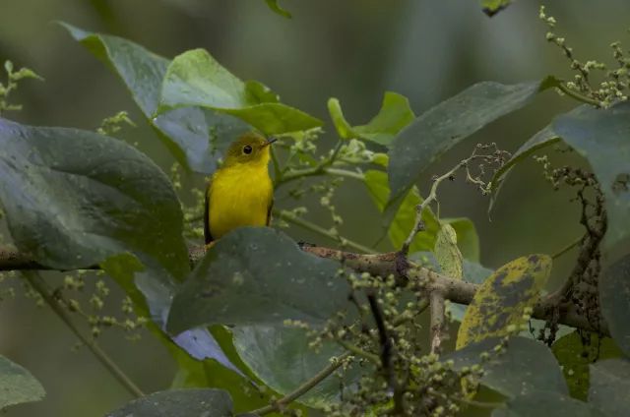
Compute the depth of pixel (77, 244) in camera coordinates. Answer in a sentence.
Seen from the camera, pixel (77, 244) lies at a depth of 101.3 centimetres.
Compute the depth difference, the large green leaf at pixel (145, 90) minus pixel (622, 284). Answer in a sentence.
The difference in camera distance, the large green leaf at pixel (145, 90) minus pixel (622, 284), is 40.9 centimetres.
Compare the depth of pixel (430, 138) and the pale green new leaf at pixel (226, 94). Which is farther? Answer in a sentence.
Between the pale green new leaf at pixel (226, 94) and pixel (430, 138), the one that lies farther from the camera is the pale green new leaf at pixel (226, 94).
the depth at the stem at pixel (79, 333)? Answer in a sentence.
Measured from the camera, the stem at pixel (79, 333) is 131.2 centimetres away.
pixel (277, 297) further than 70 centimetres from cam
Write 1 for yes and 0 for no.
1
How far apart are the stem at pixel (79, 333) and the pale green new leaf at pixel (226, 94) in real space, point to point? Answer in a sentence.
The distance from the stem at pixel (79, 333) to the pale green new leaf at pixel (226, 94) is 21.4 centimetres.
